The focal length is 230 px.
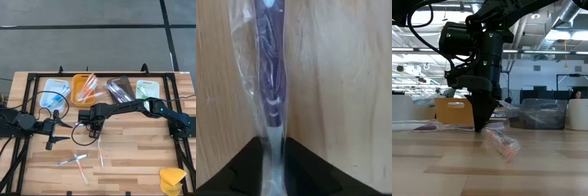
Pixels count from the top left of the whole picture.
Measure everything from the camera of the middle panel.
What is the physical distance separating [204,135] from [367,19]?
0.07m

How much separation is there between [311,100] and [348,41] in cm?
2.3

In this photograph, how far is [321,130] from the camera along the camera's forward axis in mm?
87

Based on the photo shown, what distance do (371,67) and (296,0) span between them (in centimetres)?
3.5

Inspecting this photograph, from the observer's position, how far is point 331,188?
62 mm

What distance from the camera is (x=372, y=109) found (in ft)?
0.29

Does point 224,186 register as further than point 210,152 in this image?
No

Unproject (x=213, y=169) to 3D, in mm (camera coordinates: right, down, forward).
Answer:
(-31, 28, 83)

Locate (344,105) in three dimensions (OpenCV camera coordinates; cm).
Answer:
(1.8, 0.3, 8.6)

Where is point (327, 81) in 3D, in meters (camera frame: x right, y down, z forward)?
(0.011, -0.006, 0.083)

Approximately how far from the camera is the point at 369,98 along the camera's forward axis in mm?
88

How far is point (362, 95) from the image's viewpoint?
0.09 metres

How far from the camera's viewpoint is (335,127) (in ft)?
0.29

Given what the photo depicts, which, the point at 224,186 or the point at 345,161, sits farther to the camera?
the point at 345,161

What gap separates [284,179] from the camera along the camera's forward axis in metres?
0.09

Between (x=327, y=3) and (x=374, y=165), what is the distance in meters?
0.06

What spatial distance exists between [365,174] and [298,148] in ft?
0.10

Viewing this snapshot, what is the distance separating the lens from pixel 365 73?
85 millimetres

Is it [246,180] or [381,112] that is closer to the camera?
[246,180]

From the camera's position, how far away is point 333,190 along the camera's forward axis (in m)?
0.06
